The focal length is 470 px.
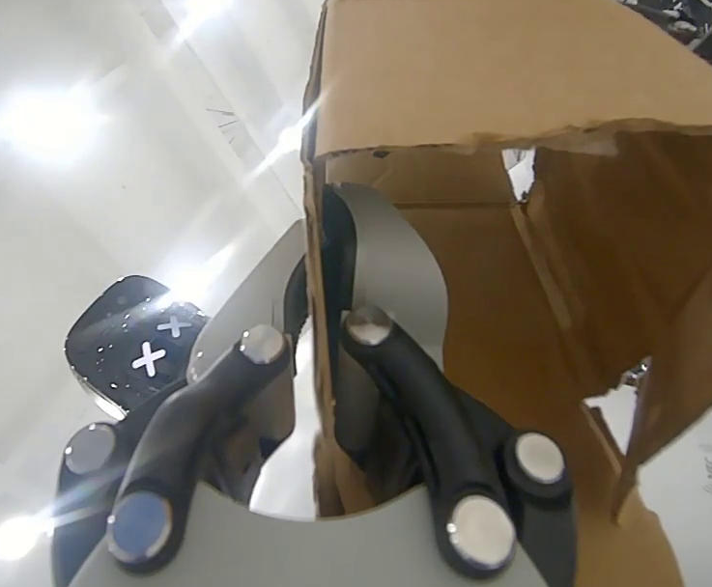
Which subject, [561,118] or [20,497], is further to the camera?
[20,497]

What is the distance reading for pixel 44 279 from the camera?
334.2 centimetres

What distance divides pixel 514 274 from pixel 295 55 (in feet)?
17.453

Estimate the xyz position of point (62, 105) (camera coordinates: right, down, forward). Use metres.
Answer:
(-2.347, -1.491, 3.298)

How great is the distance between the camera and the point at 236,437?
0.265 feet

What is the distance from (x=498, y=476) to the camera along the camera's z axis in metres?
0.076

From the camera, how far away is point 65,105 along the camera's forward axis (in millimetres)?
3313

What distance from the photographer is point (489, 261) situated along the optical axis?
0.626 feet

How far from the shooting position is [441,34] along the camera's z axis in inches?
3.88

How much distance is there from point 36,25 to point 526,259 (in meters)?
4.462

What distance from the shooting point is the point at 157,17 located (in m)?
3.731

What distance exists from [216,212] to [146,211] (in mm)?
670

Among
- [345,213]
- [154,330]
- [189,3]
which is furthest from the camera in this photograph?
[189,3]

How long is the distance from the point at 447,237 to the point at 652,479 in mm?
308

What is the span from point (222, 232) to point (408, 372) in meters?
4.385

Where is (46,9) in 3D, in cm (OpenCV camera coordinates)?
(-249.3, -229.0, 314.7)

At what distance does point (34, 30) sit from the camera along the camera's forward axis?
311.7 centimetres

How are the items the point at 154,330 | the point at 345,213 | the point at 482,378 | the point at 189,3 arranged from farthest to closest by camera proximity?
the point at 189,3 > the point at 154,330 > the point at 482,378 > the point at 345,213

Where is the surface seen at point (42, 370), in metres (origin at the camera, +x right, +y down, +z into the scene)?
(-2.376, 0.619, 3.387)

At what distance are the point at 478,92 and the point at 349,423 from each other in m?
0.066

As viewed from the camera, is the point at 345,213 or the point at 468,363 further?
the point at 468,363

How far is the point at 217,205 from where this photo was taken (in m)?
4.207
